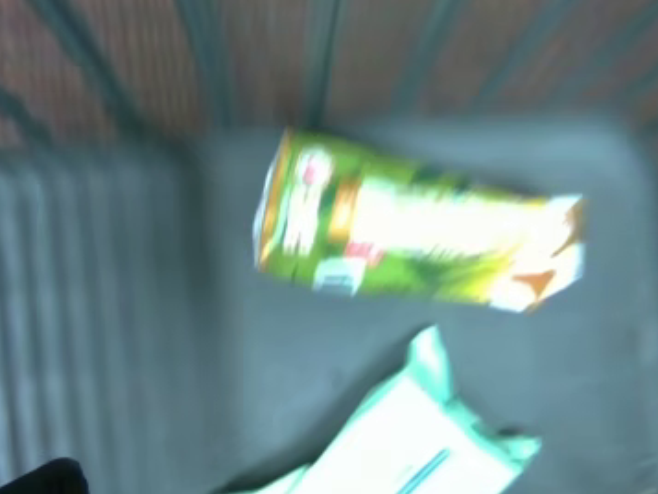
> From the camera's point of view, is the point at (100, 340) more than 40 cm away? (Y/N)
N
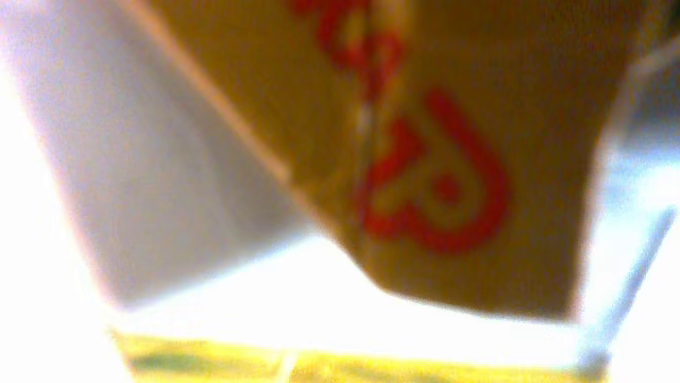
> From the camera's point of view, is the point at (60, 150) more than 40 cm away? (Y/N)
N
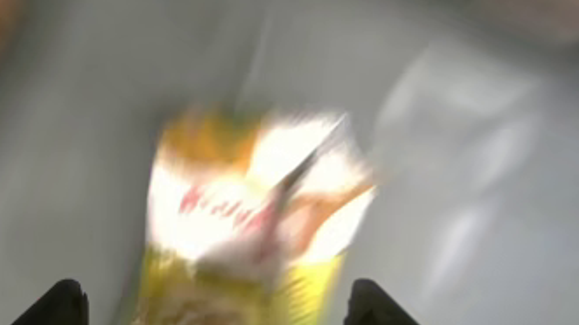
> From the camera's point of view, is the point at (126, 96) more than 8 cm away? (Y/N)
Y
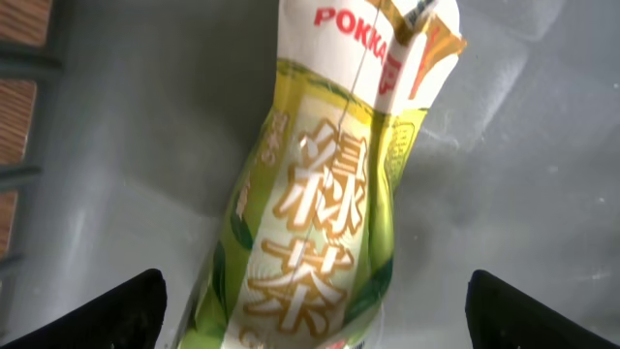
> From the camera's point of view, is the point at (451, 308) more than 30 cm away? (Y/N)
N
